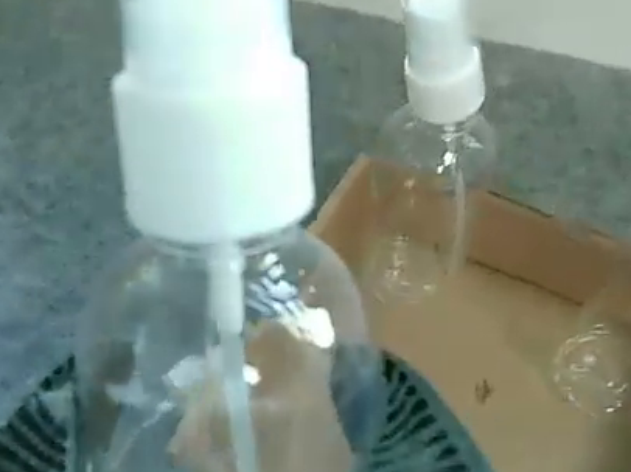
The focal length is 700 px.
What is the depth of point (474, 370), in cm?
27.5
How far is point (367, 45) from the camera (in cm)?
39.4
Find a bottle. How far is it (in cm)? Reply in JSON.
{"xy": [229, 368], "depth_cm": 9.2}
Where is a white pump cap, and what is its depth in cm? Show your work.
Location: (443, 69)
Edges: (407, 53), (475, 45)
Size in pixels = √((475 - 407)² + (53 - 45)²) = 68 px
Actual size ≈ 1.9 cm
Distance from the camera = focal length × actual size / size in pixels = 700 × 1.9 / 68 = 19.6 cm
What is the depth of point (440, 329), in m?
0.286
